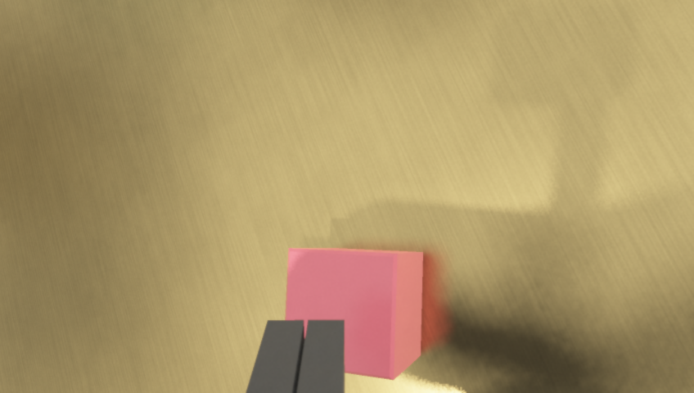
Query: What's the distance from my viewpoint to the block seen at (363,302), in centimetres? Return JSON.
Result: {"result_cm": 15.3}
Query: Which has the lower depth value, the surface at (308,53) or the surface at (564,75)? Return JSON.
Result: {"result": "surface at (564,75)"}
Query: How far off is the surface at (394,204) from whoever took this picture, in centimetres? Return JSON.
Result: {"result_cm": 19.2}
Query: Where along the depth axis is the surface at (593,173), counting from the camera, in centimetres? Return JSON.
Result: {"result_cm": 16.7}
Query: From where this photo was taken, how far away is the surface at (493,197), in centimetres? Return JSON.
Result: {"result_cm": 17.9}
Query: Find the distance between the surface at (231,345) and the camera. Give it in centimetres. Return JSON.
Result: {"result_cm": 21.4}
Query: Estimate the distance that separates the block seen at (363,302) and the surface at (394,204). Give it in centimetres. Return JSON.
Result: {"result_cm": 5.2}
